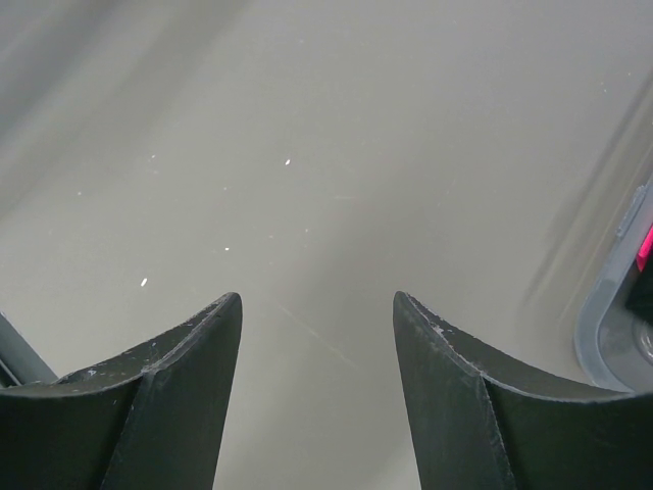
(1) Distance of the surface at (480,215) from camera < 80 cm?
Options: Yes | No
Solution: Yes
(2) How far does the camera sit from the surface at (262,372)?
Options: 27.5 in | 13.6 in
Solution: 13.6 in
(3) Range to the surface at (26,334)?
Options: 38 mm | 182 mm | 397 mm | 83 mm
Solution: 397 mm
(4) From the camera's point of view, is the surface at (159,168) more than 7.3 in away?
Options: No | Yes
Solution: Yes
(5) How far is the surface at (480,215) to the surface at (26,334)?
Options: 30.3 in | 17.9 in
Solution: 17.9 in
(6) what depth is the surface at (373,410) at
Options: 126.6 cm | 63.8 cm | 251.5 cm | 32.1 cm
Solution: 32.1 cm
